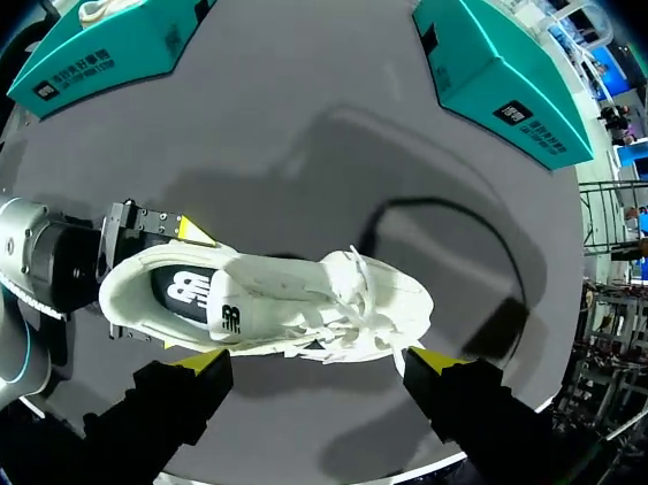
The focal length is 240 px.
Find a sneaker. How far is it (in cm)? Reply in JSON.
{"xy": [277, 301], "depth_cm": 17.1}
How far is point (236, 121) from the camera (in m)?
0.24
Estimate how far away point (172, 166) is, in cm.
22.7
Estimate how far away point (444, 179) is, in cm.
28.1
